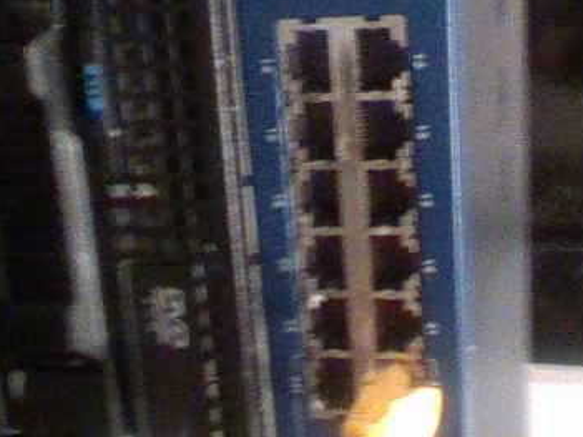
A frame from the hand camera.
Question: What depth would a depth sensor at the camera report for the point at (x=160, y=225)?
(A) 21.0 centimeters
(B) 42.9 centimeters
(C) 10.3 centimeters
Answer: (A)

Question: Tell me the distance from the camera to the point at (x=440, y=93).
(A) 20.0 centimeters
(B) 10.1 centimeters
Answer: (A)

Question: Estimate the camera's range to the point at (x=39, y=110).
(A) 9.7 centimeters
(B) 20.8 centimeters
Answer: (B)

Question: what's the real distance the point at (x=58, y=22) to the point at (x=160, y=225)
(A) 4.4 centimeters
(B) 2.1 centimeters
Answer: (A)

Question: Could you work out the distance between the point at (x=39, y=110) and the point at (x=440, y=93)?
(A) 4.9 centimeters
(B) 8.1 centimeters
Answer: (B)

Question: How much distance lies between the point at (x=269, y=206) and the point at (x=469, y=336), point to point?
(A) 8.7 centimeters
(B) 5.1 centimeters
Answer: (B)

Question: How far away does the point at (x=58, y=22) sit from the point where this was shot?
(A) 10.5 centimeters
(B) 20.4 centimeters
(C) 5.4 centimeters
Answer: (B)

